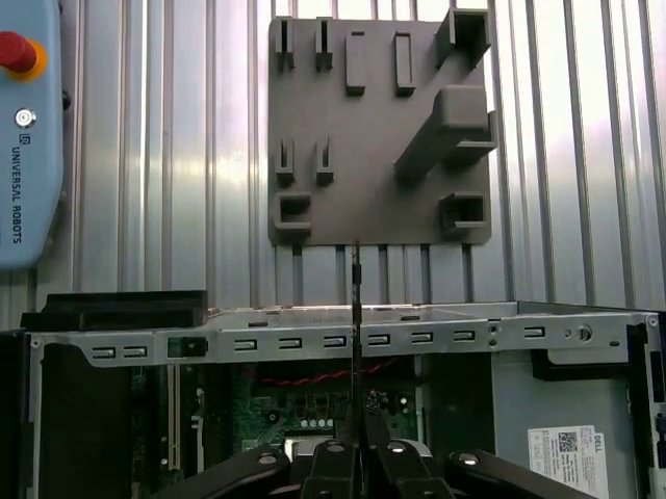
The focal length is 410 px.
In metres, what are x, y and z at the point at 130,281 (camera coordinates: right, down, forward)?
(-0.180, 0.023, 0.367)

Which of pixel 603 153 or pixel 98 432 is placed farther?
pixel 603 153

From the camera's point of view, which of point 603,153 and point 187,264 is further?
point 603,153

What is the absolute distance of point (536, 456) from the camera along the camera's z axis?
0.22 meters

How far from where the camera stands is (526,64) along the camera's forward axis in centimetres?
40.4

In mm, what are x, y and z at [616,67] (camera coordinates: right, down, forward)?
(285, -188, 407)

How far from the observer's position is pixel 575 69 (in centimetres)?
40.5

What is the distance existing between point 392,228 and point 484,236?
0.286 ft

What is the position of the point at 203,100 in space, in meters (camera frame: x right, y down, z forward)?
(-0.120, -0.146, 0.385)

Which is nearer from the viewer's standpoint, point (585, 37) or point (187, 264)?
point (187, 264)

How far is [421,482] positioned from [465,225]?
0.28 m

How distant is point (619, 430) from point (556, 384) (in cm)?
4.3

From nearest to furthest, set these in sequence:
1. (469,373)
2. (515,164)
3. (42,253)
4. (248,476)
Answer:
1. (248,476)
2. (469,373)
3. (42,253)
4. (515,164)

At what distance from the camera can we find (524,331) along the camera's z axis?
0.21 m

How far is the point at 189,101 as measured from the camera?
1.262 ft

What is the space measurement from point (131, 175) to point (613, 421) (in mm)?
405

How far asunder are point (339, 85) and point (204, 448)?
1.067ft

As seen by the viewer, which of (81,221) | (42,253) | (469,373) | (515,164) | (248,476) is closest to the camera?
(248,476)

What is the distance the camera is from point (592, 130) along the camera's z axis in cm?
40.0

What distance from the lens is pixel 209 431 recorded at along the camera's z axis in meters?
0.29

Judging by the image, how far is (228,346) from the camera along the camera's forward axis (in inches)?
7.95

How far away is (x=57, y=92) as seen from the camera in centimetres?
34.1

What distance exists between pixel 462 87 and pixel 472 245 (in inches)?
6.92
